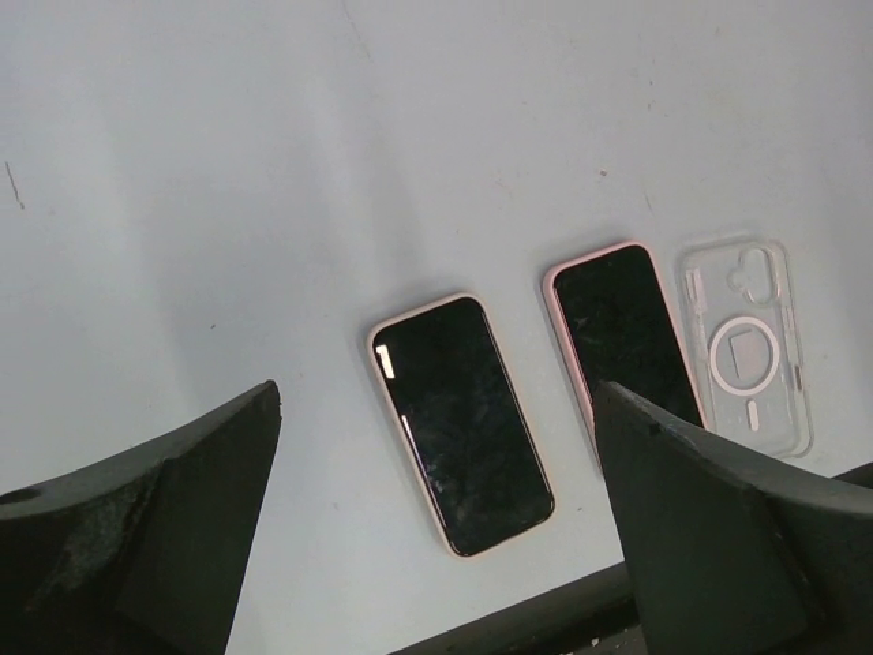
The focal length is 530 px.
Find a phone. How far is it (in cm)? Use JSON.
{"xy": [438, 362], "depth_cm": 31.1}
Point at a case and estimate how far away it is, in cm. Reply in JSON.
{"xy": [734, 283], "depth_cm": 36.1}
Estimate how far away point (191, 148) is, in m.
0.294
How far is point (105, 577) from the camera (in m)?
0.072
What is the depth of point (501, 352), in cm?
32.6
